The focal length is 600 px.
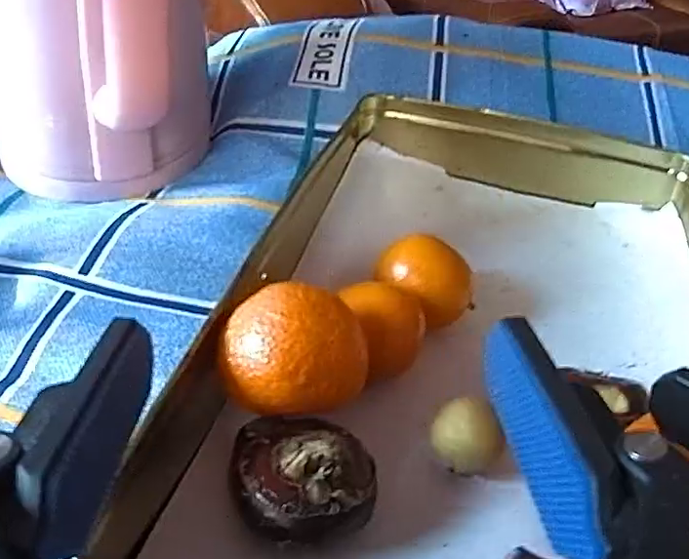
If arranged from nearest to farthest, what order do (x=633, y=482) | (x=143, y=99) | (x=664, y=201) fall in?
(x=633, y=482) < (x=143, y=99) < (x=664, y=201)

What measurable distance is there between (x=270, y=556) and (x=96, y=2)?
0.691ft

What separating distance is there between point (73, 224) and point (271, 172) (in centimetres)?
11.6

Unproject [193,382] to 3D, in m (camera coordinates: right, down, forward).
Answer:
(-0.044, 0.032, 0.172)

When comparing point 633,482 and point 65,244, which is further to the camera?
point 65,244

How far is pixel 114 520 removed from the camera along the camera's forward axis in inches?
5.55

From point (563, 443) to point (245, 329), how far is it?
0.110 meters

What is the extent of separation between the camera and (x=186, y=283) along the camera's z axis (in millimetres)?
262

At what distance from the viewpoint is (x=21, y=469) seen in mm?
74

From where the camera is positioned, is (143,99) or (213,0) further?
(213,0)

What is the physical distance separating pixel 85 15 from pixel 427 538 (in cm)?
23.3

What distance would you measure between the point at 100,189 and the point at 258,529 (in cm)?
21.7

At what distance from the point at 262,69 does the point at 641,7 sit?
9.698 feet

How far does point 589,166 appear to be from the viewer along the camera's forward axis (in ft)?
1.029

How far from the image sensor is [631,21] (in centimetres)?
234.7

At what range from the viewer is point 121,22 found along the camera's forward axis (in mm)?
206

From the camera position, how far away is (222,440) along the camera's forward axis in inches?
7.53

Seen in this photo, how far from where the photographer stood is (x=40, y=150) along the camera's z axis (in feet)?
0.942

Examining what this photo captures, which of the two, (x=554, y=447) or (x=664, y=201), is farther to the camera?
(x=664, y=201)

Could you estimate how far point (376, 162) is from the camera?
33.1cm

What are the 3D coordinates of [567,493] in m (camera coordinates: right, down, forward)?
(0.034, 0.034, 0.084)

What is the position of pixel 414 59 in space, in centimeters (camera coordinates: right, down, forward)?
(4.8, -14.4, 37.6)

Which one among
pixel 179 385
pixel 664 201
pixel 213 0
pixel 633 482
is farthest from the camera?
pixel 213 0
